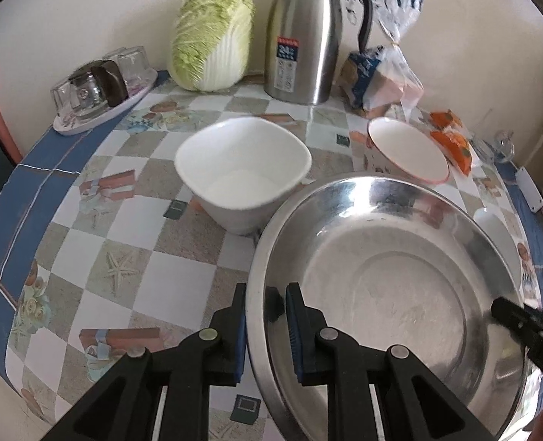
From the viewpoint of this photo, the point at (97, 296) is 17.2 centimeters away.
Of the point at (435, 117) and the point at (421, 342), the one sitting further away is the point at (435, 117).
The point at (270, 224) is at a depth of 13.2 centimeters.
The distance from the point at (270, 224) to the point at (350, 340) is 7.8 centimeters.
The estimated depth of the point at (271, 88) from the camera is 37.0 centimeters.
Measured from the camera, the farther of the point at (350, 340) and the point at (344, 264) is the point at (344, 264).
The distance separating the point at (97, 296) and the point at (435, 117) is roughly 64.3 centimeters.
